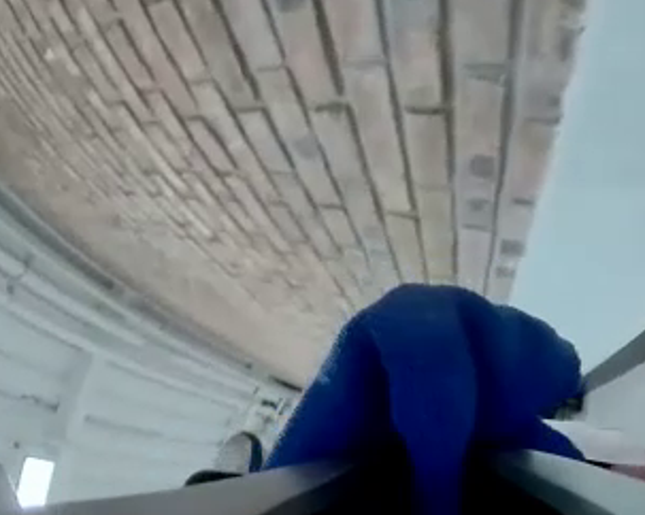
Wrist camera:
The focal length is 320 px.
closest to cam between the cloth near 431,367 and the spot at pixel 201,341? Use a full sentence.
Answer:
The nearer to the camera, of the cloth near 431,367 and the spot at pixel 201,341, is the cloth near 431,367.
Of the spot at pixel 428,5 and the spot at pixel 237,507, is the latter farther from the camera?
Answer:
Nope
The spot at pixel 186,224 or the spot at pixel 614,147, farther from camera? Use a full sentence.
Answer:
In this photo, of the spot at pixel 186,224 and the spot at pixel 614,147, the more distant one is the spot at pixel 186,224.
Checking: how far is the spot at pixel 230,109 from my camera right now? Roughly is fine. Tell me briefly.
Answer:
The spot at pixel 230,109 sits 44 centimetres from the camera.
